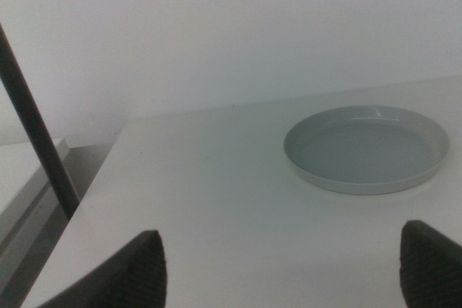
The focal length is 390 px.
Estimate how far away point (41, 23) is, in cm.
56.0
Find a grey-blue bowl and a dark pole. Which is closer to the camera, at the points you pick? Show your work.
Grey-blue bowl: pixel (366, 149), depth ≈ 47.5 cm
Dark pole: pixel (38, 128), depth ≈ 39.4 cm
Compare the depths: 39.4 < 47.5
Closer: dark pole
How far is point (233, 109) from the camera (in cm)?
63.9
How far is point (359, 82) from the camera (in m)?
0.635
